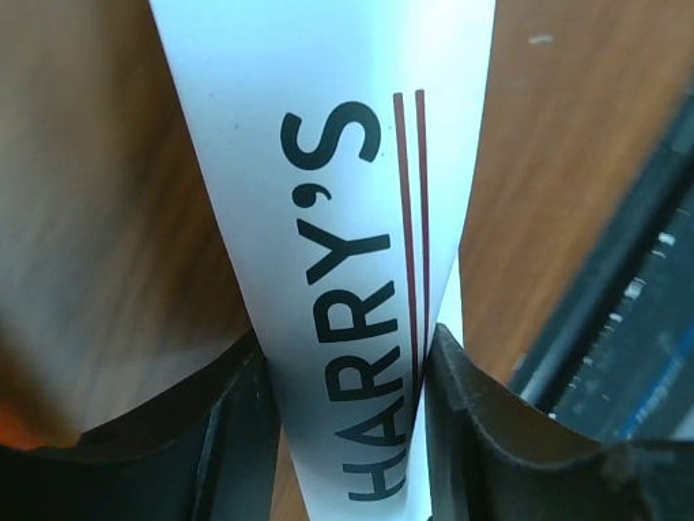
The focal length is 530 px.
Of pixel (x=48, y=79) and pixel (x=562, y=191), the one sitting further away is pixel (x=562, y=191).
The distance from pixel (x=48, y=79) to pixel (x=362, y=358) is 8.3 cm.
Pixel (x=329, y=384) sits 11.4 cm from the camera.
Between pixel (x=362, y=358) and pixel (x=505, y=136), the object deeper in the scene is pixel (x=505, y=136).
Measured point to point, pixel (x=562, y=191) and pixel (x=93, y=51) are 14.3 cm apart.
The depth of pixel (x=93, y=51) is 10.7 cm.
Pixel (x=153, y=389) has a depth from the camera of 14.9 cm.
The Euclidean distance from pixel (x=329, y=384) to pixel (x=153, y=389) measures 6.1 cm.
